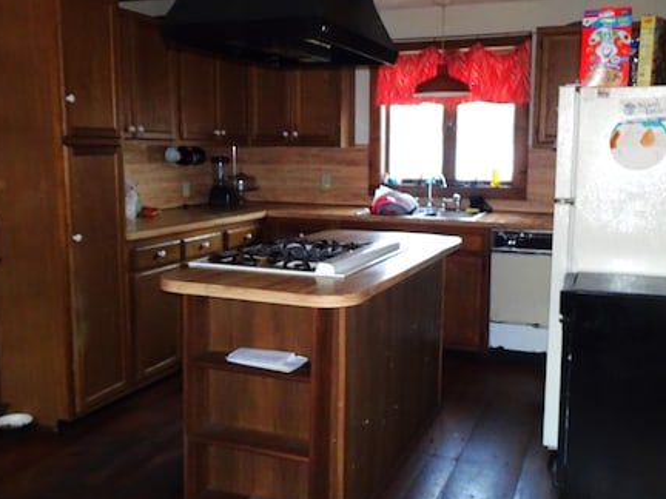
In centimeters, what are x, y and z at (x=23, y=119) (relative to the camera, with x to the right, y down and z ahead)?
(-139, -59, 306)

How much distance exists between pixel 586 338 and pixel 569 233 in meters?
0.51

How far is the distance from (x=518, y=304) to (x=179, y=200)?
2.49 metres

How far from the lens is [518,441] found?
125 inches

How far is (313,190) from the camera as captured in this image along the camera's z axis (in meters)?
5.32

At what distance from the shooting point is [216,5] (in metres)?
2.46

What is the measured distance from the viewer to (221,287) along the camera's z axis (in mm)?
2183

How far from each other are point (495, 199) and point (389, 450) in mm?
2546

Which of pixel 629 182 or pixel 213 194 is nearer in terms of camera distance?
pixel 629 182

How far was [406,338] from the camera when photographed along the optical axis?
288 centimetres

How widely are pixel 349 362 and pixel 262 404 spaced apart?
40 cm

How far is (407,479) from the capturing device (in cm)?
280

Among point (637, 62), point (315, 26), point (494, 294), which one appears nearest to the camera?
point (315, 26)

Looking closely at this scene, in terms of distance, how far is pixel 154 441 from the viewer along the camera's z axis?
10.3 feet

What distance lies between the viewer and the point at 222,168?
5.41m

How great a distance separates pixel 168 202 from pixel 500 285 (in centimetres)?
236

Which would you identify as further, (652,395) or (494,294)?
(494,294)

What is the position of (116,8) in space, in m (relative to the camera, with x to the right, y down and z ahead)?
(-1.06, -1.18, 3.31)

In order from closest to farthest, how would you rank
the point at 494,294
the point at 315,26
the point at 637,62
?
the point at 315,26 < the point at 637,62 < the point at 494,294

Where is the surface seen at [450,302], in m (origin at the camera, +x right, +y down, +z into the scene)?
(0.75, 0.34, 4.32)

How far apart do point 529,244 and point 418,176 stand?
3.84 ft

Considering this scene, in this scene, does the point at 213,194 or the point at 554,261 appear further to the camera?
the point at 213,194

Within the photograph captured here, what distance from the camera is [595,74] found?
2.75 metres
